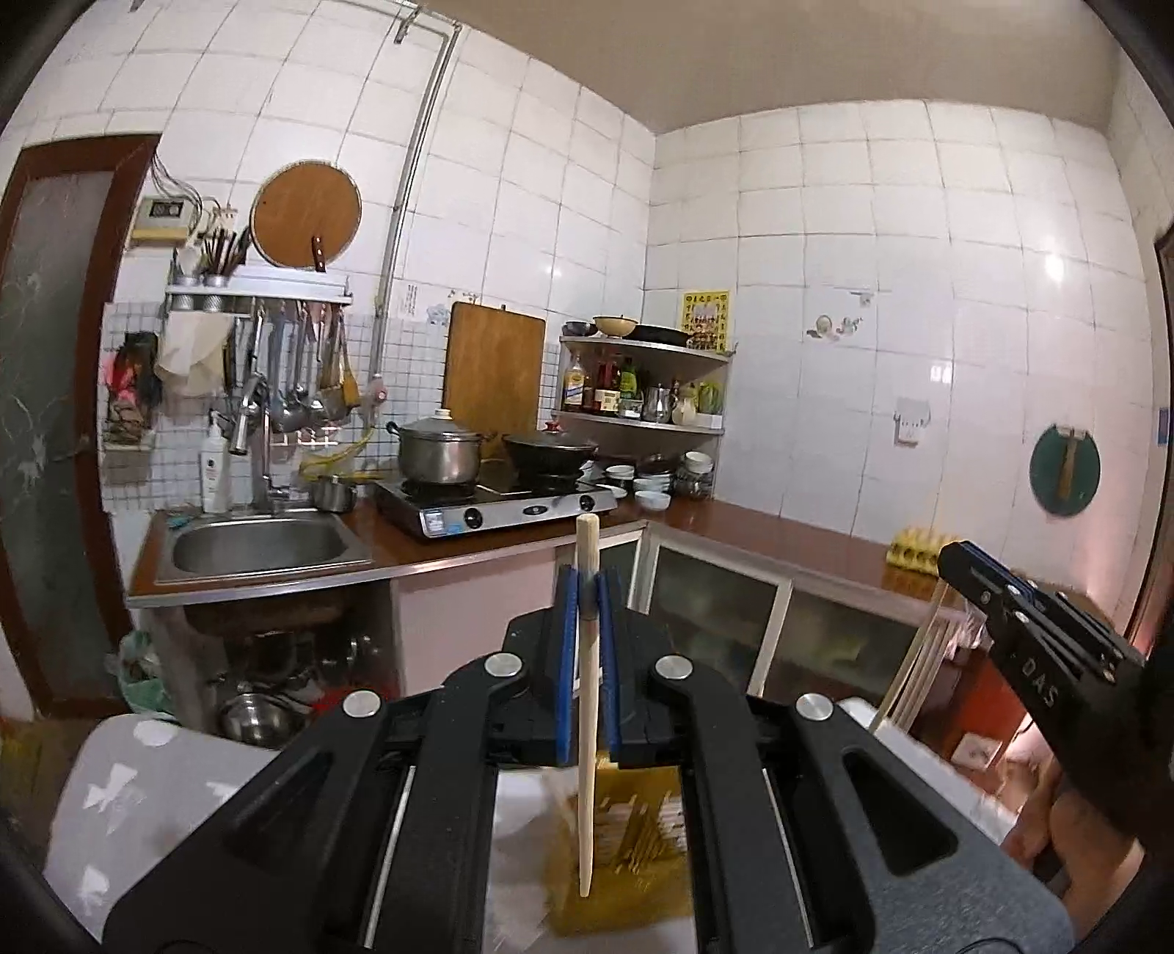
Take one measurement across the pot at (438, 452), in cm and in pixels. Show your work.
Actual size ≈ 26.5 cm
Edges: (398, 459), (489, 437)
Size in pixels = √((489 - 398)² + (459 - 437)²) = 94 px
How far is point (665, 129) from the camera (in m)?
2.019
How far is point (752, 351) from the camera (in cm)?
185.9
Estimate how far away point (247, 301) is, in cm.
93.5
